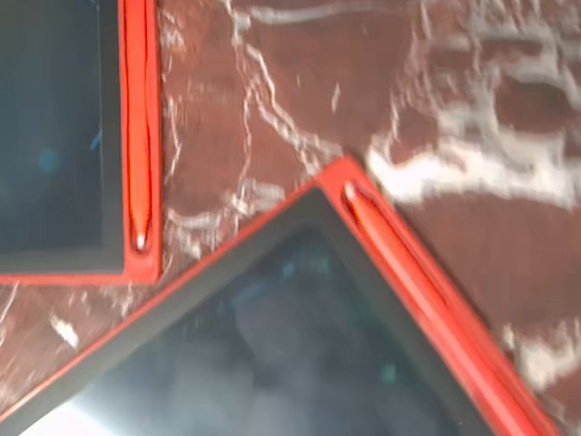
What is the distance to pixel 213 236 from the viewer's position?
0.23 meters

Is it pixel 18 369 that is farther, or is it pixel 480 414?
pixel 18 369

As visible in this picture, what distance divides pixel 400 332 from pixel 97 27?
16.4cm

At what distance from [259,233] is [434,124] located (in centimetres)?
7.4

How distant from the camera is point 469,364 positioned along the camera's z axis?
0.22m

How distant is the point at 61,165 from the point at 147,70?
53 millimetres

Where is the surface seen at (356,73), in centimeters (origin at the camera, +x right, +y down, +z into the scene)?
(2.3, -5.2, 22.6)

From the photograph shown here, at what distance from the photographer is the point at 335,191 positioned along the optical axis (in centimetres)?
22.4

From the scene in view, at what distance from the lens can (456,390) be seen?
0.22 m

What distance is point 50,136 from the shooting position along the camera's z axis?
0.23 meters

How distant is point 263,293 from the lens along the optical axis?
0.23 m

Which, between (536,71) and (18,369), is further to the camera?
(18,369)

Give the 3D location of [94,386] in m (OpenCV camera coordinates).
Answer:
(-0.082, 0.064, 0.235)

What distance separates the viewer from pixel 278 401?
228mm

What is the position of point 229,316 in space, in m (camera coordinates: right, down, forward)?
(-0.026, 0.034, 0.229)

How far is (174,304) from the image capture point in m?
0.23

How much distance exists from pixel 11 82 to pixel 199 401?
0.15 meters

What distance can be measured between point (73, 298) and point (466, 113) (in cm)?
16.9

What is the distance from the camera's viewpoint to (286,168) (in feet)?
0.75

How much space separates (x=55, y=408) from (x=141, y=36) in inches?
5.89
